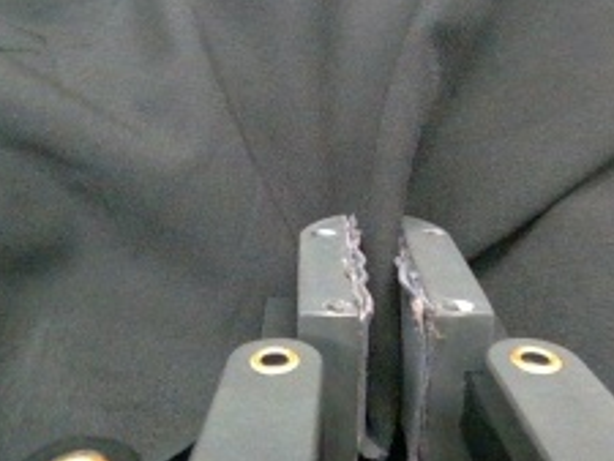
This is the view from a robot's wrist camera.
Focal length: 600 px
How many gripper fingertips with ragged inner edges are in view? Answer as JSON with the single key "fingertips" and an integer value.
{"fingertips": 2}
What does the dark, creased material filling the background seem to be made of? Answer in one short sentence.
It seems to be made of woven fabric.
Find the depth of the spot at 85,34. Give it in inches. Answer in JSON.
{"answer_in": 7.4}
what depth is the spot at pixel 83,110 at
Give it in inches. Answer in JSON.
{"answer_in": 6.6}
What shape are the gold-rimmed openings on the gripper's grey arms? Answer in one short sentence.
They are round.
